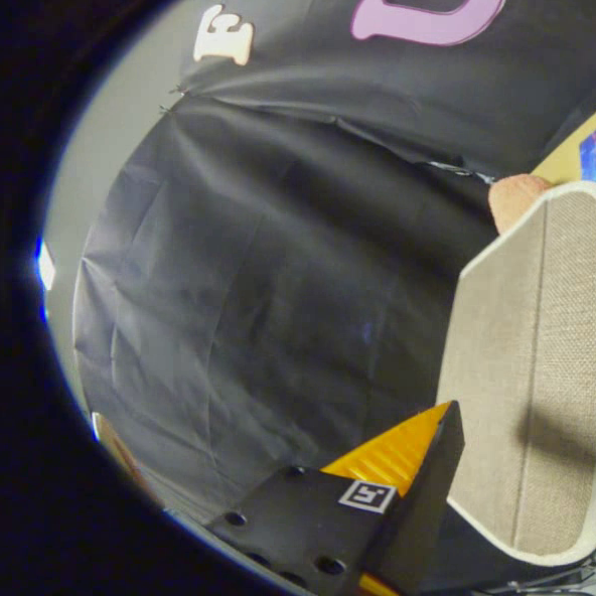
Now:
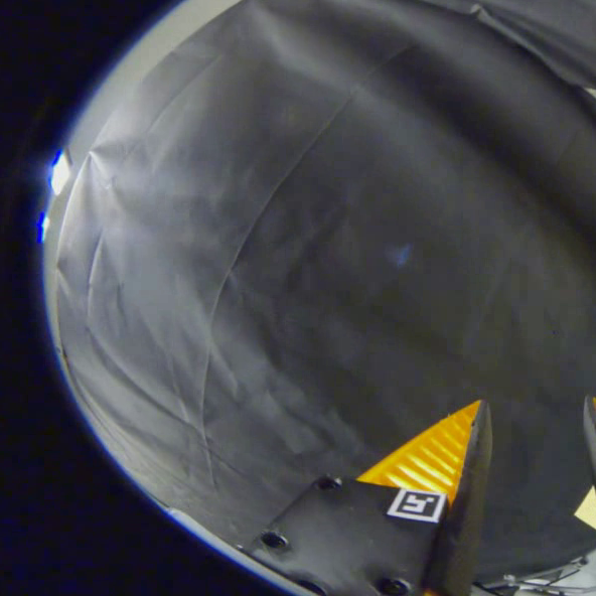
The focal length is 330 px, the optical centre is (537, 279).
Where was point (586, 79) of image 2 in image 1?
[425, 155]
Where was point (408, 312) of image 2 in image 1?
[328, 352]
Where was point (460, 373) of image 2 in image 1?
[373, 390]
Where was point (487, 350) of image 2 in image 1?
[388, 372]
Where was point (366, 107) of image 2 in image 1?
[275, 216]
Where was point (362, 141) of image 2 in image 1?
[277, 242]
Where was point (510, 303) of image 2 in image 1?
[396, 336]
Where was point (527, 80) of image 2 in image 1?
[378, 170]
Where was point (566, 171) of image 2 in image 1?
[418, 233]
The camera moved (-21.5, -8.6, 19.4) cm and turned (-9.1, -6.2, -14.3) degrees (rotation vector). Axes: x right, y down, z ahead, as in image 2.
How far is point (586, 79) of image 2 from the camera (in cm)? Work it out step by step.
Same point in image 1: (425, 155)
Lens distortion: too large to triangulate
Estimated depth ≈ 59.2 cm
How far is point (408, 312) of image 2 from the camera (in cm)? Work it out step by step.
Same point in image 1: (328, 352)
Lens distortion: too large to triangulate
Estimated depth ≈ 47.4 cm
